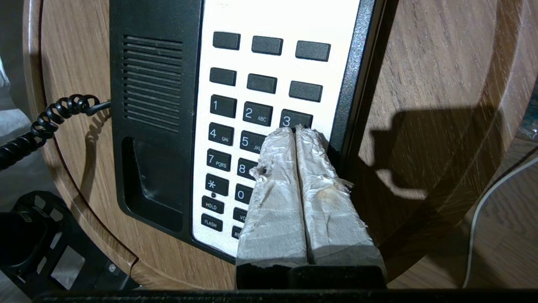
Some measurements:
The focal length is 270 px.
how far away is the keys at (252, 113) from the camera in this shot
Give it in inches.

5.4 inches

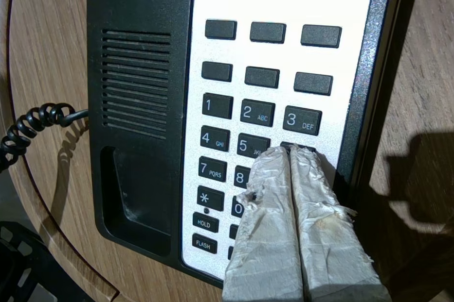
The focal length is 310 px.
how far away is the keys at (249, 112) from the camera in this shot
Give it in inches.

5.4 inches

